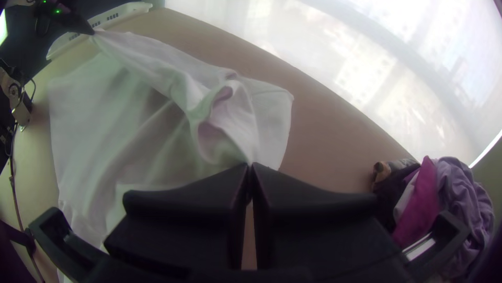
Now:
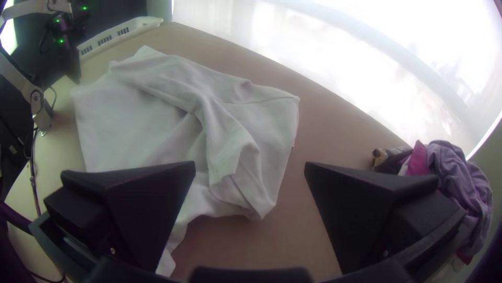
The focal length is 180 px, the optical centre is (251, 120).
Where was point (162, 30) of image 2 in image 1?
[151, 16]
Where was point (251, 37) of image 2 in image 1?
[245, 26]
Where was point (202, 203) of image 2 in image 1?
hidden
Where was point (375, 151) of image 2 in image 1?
[377, 164]
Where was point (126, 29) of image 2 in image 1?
[116, 15]
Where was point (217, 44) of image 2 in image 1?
[206, 31]
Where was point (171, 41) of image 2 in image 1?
[158, 27]
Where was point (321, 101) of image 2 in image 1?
[318, 99]
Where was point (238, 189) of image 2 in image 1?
hidden
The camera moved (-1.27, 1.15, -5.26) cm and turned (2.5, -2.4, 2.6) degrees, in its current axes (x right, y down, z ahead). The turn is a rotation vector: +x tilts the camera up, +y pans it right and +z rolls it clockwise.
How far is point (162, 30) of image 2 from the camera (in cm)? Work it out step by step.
In image 1: (151, 16)
Lens distortion: too large to triangulate
Depth by eye ≈ 65.5 cm
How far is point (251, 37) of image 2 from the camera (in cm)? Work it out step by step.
In image 1: (245, 26)
Lens distortion: too large to triangulate
Depth by eye ≈ 81.8 cm
